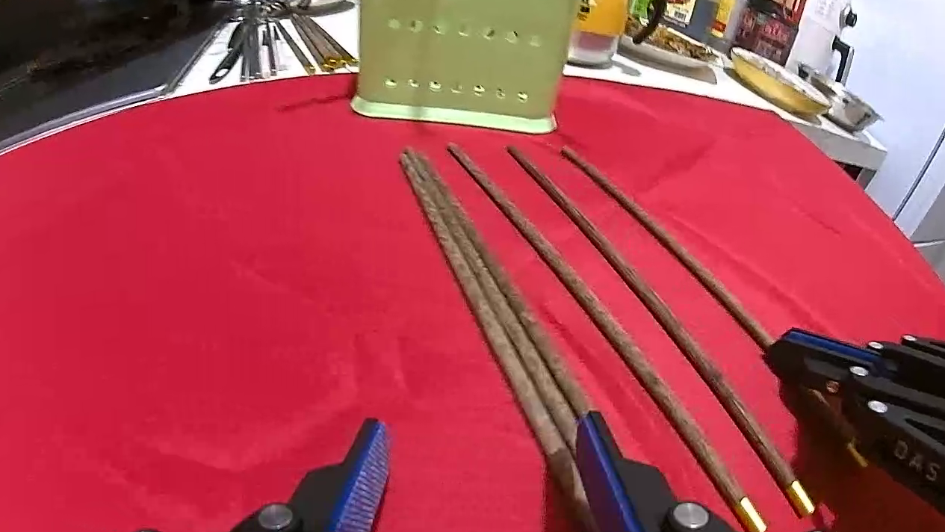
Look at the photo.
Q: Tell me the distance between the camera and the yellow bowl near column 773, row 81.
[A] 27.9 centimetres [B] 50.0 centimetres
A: [B]
